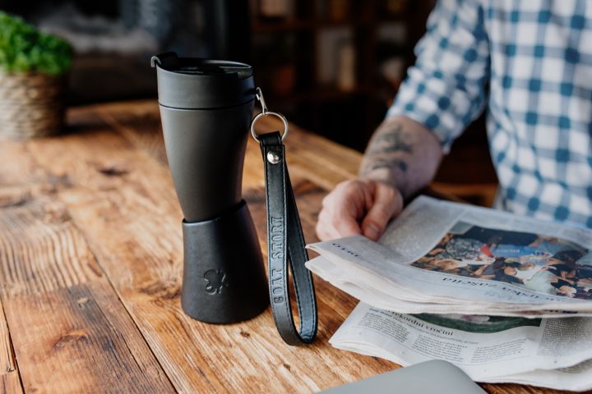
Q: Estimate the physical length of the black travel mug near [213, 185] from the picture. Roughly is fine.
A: Approx. 0.20 metres.
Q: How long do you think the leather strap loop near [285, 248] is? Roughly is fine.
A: Approx. 0.16 metres.
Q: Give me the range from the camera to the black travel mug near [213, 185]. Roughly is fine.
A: Approx. 0.71 metres.
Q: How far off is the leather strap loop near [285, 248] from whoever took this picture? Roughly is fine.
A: Approx. 0.71 metres.
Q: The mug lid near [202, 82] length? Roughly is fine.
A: Approx. 0.07 metres.
